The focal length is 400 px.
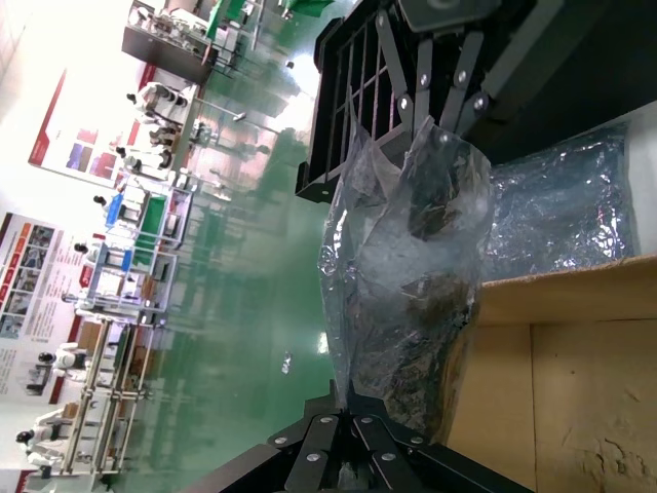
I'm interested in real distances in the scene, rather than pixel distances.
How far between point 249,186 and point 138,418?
420.7 cm

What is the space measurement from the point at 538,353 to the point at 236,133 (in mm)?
5464

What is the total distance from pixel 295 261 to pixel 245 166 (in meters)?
2.114

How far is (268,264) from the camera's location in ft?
11.142

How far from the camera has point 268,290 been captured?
3.254m

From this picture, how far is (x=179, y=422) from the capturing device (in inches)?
172.34

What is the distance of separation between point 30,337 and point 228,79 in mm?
5274

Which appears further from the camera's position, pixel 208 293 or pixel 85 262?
pixel 85 262

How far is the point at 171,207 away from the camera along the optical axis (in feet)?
21.906

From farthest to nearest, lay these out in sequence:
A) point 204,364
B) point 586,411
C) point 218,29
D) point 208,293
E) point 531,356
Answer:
point 218,29 → point 208,293 → point 204,364 → point 531,356 → point 586,411

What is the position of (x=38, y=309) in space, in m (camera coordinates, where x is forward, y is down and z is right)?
(6.505, 1.063, -4.691)

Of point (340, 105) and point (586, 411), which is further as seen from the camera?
point (340, 105)

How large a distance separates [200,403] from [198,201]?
3456 millimetres

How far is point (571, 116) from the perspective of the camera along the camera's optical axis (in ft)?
1.297

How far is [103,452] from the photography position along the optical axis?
5.918 metres

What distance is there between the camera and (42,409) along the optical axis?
21.082ft

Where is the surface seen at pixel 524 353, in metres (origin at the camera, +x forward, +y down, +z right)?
(0.425, 0.116, 0.210)

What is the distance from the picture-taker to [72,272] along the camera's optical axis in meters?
6.741

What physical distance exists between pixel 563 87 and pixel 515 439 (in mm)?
345

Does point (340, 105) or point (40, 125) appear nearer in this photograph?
point (340, 105)

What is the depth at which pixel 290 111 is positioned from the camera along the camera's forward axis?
3.882m

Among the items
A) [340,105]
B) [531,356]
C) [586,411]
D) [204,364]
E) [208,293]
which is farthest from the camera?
[208,293]

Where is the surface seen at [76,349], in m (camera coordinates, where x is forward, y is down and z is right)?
(6.141, 1.618, -3.839)
